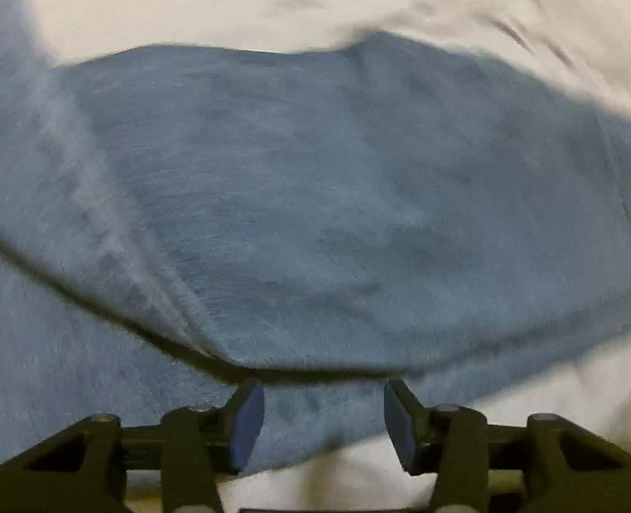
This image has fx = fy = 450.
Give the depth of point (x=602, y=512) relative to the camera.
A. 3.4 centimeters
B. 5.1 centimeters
B.
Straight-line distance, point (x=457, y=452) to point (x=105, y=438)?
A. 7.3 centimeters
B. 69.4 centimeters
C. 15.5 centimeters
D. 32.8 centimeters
A.
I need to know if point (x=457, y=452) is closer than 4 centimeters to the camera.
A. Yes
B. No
B.
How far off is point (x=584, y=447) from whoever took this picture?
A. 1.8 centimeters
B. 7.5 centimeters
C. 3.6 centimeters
B.
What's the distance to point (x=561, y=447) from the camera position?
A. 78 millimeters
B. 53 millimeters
A.
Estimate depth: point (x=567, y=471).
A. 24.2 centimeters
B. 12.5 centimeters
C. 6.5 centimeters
C.
